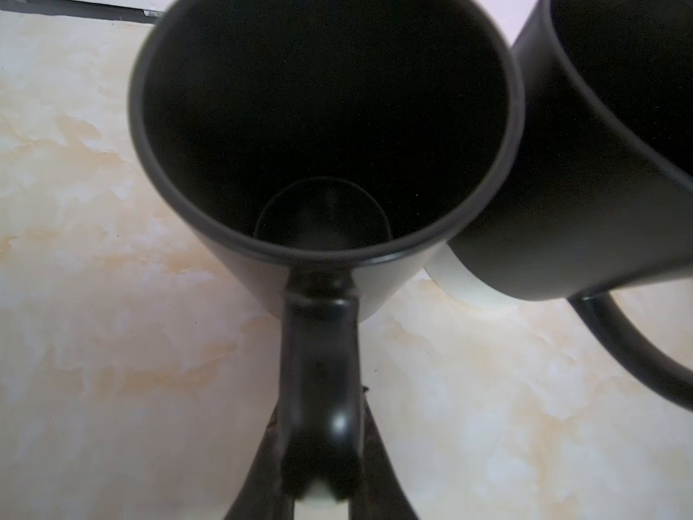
Q: What about the black mug @ (603, 215), within 24 cm of the jaw tips?
A: Yes
